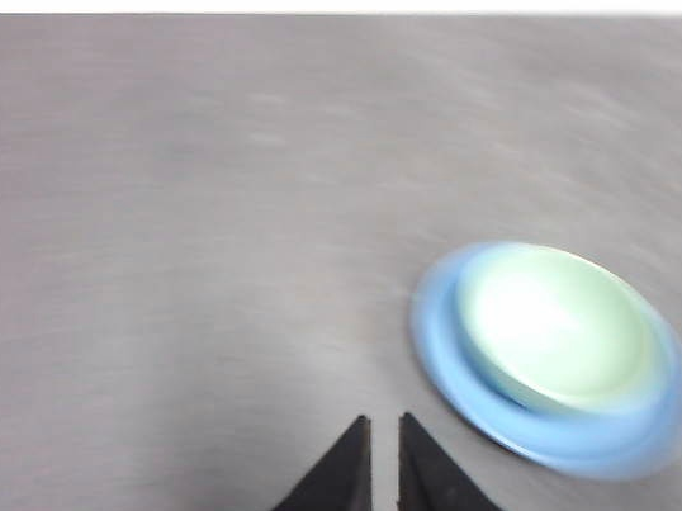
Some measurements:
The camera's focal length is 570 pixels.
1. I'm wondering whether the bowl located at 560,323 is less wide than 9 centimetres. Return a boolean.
False
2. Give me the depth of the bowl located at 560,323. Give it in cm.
44.9 centimetres
